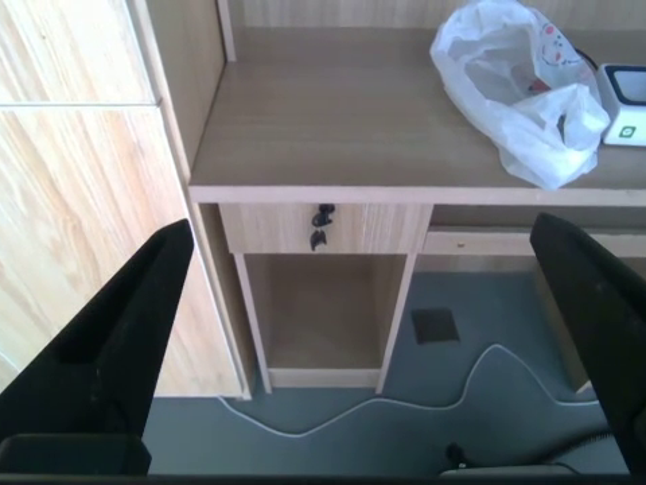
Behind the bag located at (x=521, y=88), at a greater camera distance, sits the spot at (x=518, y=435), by 35 centimetres.
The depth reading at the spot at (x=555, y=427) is 103 centimetres.
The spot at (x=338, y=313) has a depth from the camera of 107 centimetres.
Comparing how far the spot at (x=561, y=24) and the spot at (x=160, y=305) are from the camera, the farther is the spot at (x=561, y=24).
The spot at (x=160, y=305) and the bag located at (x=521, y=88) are 70 centimetres apart.
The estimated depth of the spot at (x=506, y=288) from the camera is 126 centimetres.
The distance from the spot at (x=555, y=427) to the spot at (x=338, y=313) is 57 centimetres.
